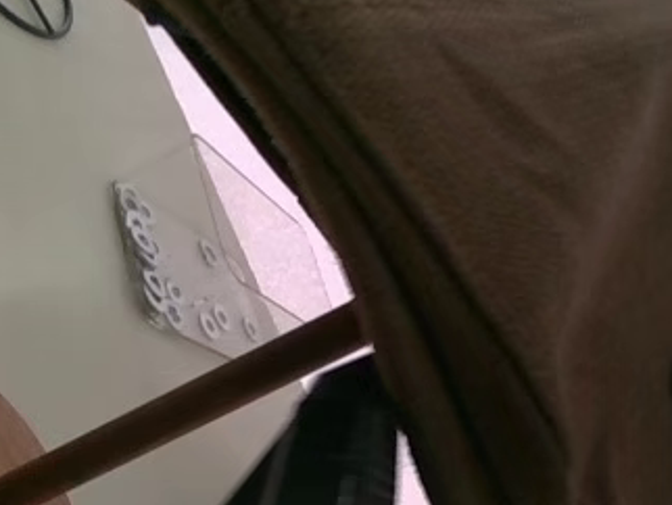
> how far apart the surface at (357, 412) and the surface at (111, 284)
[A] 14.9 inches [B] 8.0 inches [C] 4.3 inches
A
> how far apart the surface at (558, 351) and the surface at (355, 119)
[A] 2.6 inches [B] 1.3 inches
B
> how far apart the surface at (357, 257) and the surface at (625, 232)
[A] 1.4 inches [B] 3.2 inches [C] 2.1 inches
C
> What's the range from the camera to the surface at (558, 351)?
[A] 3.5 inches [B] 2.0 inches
A
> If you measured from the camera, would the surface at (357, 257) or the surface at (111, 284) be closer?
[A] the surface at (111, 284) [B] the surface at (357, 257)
B
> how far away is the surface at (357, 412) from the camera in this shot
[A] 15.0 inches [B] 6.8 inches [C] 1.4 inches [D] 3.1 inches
D
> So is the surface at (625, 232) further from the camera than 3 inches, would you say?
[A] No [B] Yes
B
